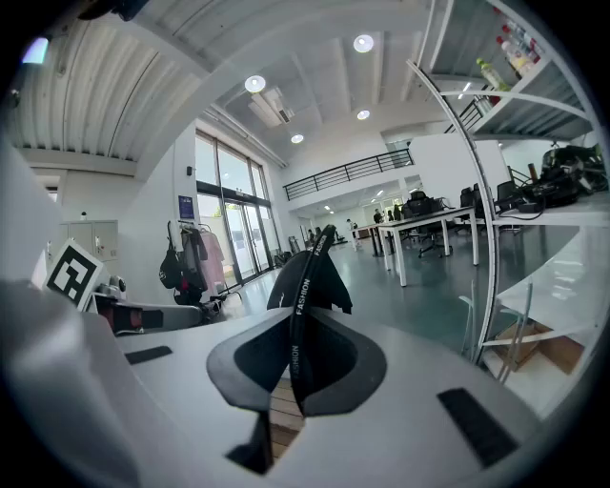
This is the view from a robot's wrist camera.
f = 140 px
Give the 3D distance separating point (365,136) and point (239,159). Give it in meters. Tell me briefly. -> 5.57 m
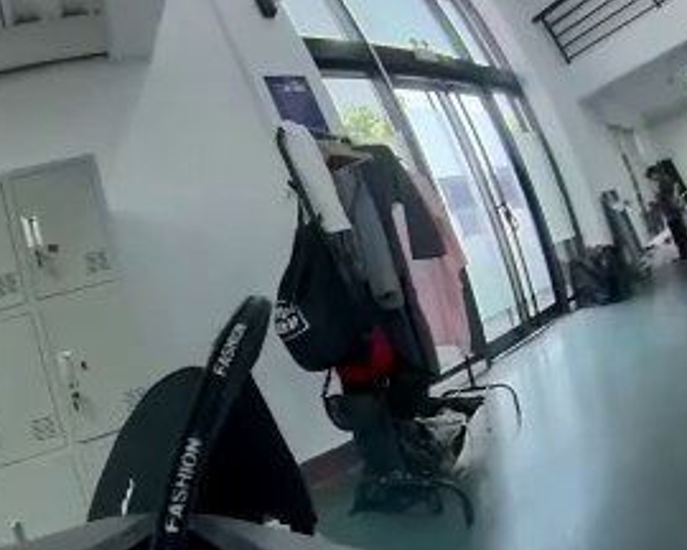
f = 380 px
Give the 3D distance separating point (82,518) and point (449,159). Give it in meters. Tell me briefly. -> 3.65 m
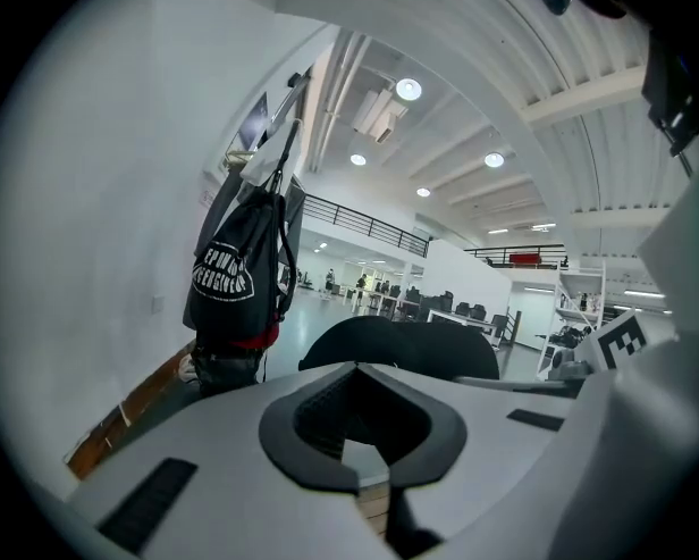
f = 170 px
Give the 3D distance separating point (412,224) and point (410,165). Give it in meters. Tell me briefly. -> 2.58 m
